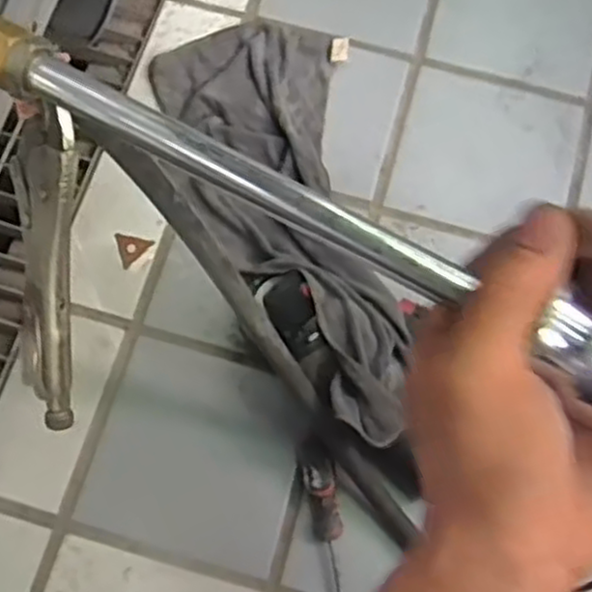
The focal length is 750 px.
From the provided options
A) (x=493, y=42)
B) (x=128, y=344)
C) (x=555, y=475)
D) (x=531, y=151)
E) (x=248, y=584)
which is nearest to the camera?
(x=555, y=475)

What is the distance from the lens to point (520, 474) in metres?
0.231

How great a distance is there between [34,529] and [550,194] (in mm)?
681

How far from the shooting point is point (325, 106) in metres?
0.909

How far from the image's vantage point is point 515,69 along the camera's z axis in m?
0.995

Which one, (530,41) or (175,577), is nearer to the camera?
(175,577)

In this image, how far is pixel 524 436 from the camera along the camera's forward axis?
228 mm

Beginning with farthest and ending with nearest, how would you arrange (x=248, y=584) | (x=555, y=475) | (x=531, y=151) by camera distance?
1. (x=531, y=151)
2. (x=248, y=584)
3. (x=555, y=475)

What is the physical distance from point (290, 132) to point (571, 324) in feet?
2.113

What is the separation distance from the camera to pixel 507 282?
0.237 m

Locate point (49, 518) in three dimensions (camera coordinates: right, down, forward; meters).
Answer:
(-0.240, 0.216, 0.709)

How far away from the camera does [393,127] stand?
3.019ft

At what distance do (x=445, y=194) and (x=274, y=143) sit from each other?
0.740 feet

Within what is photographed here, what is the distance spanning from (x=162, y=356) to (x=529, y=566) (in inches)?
22.56

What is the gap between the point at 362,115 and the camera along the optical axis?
2.999ft

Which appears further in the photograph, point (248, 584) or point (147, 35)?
point (147, 35)

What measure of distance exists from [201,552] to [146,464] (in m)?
0.103

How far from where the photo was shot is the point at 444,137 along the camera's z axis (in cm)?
93.7

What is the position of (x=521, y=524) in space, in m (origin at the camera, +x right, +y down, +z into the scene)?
(0.071, 0.072, 0.236)

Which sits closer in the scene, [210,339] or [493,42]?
[210,339]

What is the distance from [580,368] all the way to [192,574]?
0.537 metres

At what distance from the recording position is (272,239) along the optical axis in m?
0.814

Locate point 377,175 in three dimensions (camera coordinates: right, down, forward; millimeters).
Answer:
(93, -139, 886)
